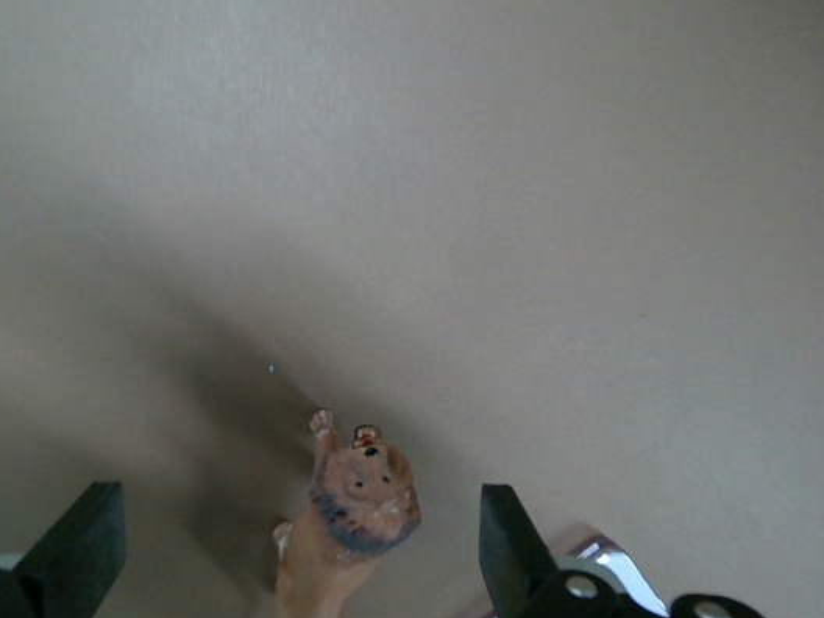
Are the gripper fingertips closer than 90 mm to the lion seen at [298, 551]? (yes/no)
yes
